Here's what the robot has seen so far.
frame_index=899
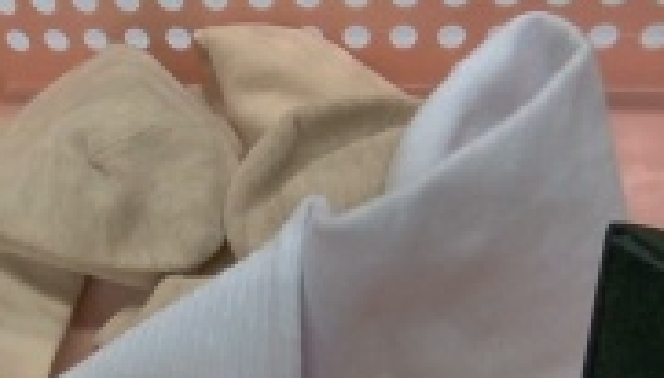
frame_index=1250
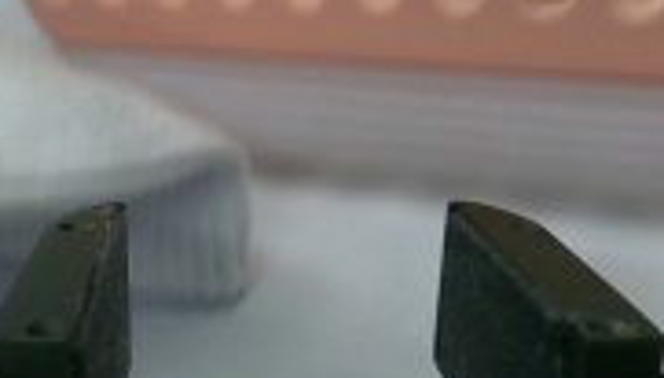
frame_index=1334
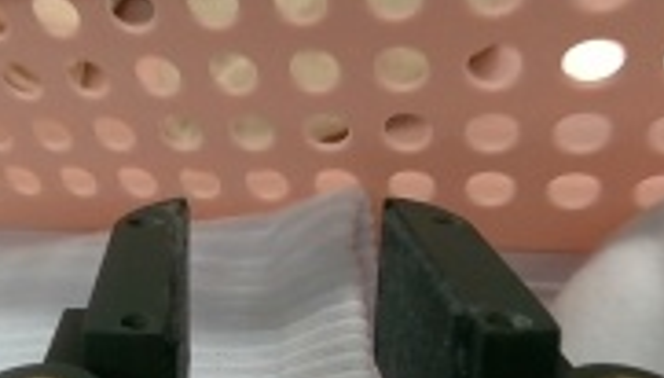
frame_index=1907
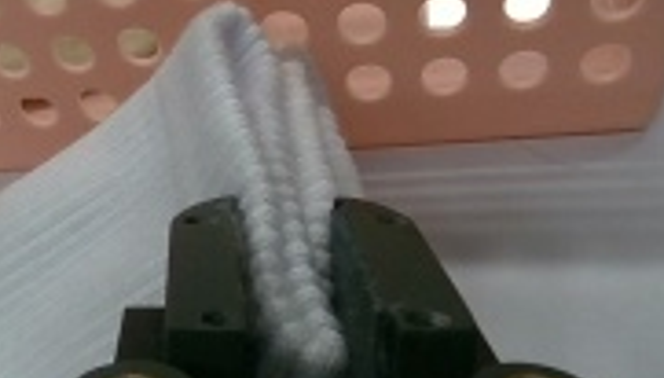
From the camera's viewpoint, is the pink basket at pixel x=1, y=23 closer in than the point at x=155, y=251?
nope
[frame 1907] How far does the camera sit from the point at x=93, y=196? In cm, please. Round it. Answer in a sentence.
The depth of the point at x=93, y=196 is 13 cm.
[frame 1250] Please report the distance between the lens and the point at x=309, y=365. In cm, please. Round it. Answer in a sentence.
Measured from the camera, the point at x=309, y=365 is 13 cm away.
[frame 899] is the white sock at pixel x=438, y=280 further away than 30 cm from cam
nope
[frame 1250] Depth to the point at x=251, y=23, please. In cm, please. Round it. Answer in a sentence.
The distance between the camera and the point at x=251, y=23 comes out to 17 cm.
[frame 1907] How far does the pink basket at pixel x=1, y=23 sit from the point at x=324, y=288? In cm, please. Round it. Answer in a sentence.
The 3D distance between the point at x=324, y=288 and the pink basket at pixel x=1, y=23 comes to 10 cm.
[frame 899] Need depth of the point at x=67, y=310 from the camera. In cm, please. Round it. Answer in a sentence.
Relative to the camera, the point at x=67, y=310 sits at a depth of 21 cm.
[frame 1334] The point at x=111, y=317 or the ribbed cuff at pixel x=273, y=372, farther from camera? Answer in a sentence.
Checking the point at x=111, y=317 against the ribbed cuff at pixel x=273, y=372, the farther from the camera turns out to be the ribbed cuff at pixel x=273, y=372.
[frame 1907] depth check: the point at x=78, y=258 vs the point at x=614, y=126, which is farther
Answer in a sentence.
For the point at x=78, y=258 versus the point at x=614, y=126, the deeper object is the point at x=614, y=126.
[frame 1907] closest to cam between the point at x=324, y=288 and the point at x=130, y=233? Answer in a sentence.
Of the two, the point at x=324, y=288 and the point at x=130, y=233, the one nearest the camera is the point at x=324, y=288.
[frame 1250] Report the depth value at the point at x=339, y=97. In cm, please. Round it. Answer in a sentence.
The point at x=339, y=97 lies at roughly 17 cm from the camera.
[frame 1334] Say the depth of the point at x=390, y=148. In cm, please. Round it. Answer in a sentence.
From the lens, the point at x=390, y=148 is about 16 cm away.
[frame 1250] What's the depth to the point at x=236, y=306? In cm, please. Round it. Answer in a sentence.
Along the camera's viewing axis, the point at x=236, y=306 is 14 cm out.
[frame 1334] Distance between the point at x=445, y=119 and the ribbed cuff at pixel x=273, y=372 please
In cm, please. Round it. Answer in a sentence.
The point at x=445, y=119 and the ribbed cuff at pixel x=273, y=372 sit about 5 cm from each other.
